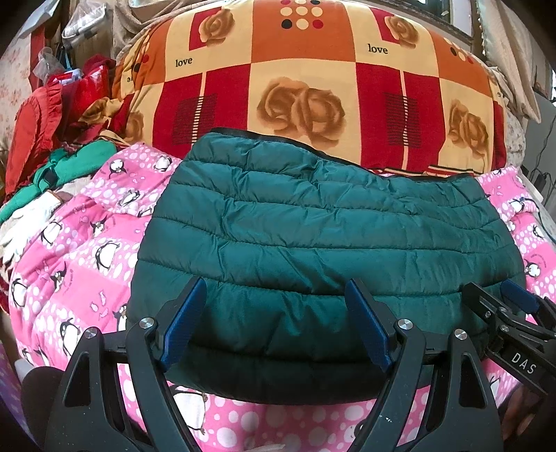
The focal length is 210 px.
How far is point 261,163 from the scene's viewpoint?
21.2cm

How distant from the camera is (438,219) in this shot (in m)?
0.178

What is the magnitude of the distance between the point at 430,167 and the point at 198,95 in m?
0.632

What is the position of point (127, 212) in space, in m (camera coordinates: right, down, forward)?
(-0.273, -0.027, 0.324)

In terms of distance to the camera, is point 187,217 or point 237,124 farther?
point 237,124

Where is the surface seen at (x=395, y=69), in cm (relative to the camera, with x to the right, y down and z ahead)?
(31.0, -40.8, 37.1)

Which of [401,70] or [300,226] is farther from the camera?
[401,70]

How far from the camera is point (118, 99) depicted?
0.441 meters

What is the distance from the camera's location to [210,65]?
43.1cm

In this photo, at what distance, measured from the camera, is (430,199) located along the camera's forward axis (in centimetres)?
21.7

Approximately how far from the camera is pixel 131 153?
1.339 ft

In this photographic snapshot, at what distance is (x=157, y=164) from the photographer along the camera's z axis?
434mm

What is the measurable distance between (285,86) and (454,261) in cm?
48.0

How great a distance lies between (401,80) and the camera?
381mm

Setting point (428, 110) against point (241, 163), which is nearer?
point (241, 163)

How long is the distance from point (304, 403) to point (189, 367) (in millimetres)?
79

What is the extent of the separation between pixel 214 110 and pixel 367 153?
38.5cm
